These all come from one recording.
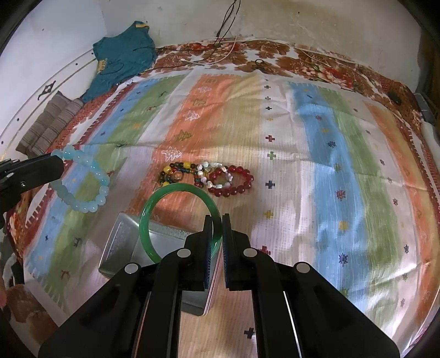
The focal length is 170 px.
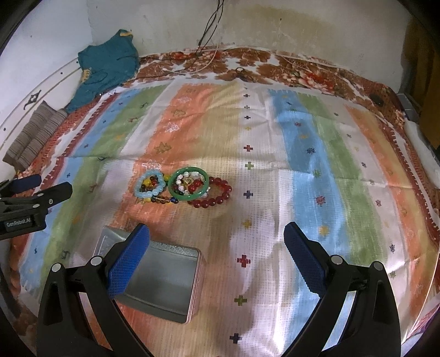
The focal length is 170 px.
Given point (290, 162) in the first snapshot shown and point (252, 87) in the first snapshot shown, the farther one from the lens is point (252, 87) in the first snapshot shown.
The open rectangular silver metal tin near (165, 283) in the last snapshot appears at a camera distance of 20 cm.
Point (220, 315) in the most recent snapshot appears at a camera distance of 17 cm.
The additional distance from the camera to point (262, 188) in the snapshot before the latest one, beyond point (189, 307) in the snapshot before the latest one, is 10 cm.
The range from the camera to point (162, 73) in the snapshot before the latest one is 60 cm.
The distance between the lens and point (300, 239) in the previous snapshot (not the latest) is 22 cm.
